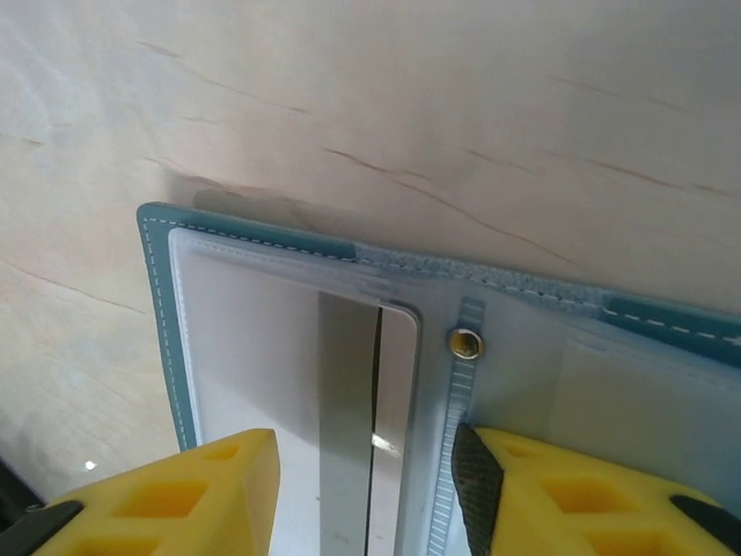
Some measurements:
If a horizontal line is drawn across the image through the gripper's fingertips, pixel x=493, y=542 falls below it.
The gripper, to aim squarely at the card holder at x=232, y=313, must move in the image up.
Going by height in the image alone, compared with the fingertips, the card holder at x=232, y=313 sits higher.
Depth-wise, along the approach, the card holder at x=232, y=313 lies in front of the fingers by 0.022 m.
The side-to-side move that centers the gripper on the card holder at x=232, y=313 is 0.032 m to the left.
